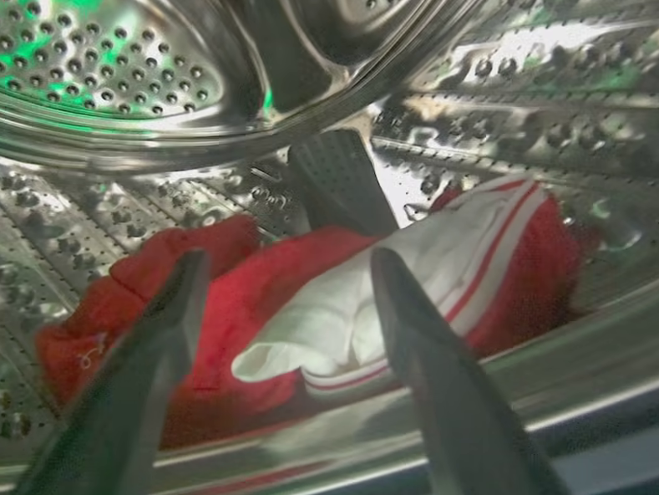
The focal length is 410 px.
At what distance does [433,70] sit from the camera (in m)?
0.343

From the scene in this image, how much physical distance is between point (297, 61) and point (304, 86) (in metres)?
0.024

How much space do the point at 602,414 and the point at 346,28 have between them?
32.0 centimetres

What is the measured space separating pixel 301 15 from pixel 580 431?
1.043 ft

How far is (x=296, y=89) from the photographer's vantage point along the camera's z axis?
365 millimetres

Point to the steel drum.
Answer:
[14,72]

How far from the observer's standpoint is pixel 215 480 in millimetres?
133

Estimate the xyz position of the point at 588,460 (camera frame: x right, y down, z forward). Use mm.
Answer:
(71, 58, 118)

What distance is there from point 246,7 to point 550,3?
217 millimetres

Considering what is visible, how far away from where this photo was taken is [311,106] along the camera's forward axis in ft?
1.234

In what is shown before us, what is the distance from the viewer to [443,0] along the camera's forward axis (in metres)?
0.328

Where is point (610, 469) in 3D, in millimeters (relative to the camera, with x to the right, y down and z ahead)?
(74, 59, 114)

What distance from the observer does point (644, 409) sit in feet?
0.373

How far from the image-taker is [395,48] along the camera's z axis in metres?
0.354

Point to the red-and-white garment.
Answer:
[274, 285]

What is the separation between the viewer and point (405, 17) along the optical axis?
33.8 centimetres
